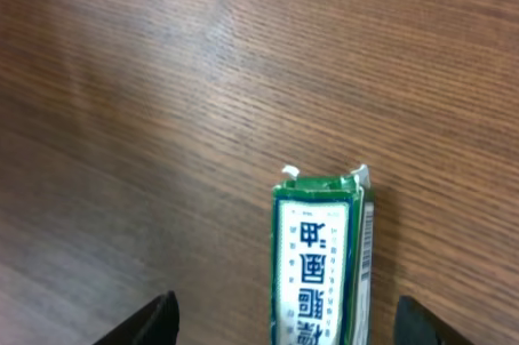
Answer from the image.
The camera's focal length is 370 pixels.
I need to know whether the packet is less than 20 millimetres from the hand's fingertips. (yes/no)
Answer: no
